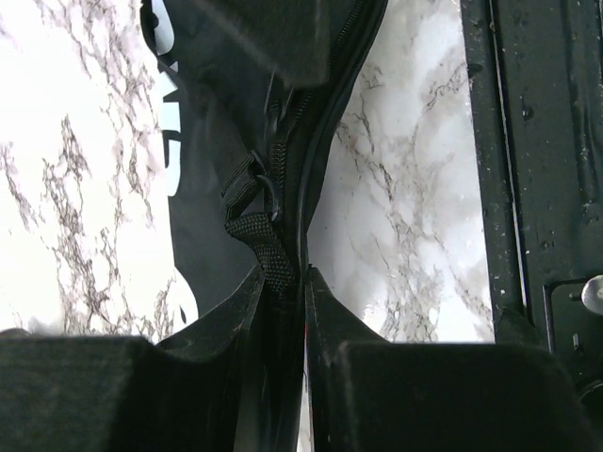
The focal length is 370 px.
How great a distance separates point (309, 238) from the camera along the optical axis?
31.7 centimetres

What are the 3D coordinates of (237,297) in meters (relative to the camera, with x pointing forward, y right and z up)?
(0.110, -0.020, -0.020)

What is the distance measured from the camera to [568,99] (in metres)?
0.257

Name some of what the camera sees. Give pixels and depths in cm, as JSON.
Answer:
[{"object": "zipper", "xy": [281, 161], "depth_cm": 12.6}]

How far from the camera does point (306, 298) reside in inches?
4.35

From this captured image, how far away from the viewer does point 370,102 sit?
0.293 metres

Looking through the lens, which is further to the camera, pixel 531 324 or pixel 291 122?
pixel 531 324

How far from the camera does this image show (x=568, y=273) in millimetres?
269

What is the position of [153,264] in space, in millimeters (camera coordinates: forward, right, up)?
(363, -149, -33)

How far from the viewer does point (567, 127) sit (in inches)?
10.21

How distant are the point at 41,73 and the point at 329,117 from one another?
381 millimetres

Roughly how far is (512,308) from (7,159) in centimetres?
52.0

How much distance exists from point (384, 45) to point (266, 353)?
26.0 centimetres

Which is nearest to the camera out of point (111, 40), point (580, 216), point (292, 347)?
point (292, 347)

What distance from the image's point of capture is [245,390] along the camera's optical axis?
0.079 metres

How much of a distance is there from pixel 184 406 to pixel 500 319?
0.962 ft

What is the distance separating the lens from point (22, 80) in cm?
38.3

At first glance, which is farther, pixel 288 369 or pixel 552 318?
pixel 552 318
